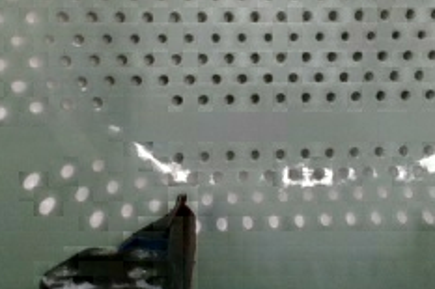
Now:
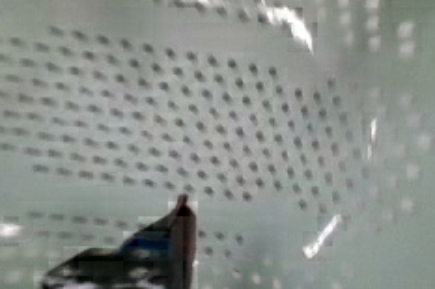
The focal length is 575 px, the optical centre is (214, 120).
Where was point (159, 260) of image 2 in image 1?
on the gripper
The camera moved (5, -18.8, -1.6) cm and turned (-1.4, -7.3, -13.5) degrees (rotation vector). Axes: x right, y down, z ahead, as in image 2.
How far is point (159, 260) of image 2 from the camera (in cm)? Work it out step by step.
In image 1: it moves with the camera, so can't triangulate
Depth: about 12.1 cm
